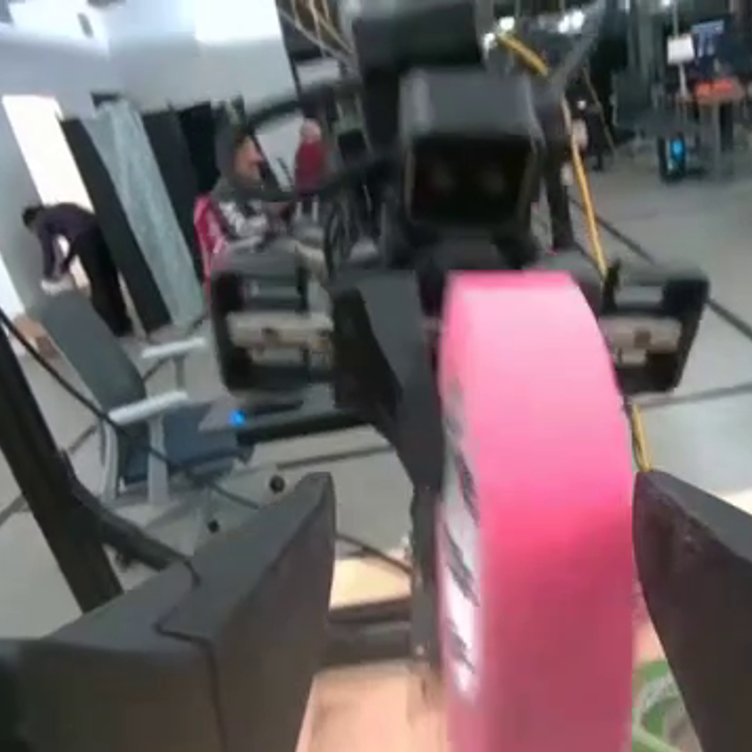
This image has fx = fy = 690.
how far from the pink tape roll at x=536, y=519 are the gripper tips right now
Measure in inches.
About 0.4 in.
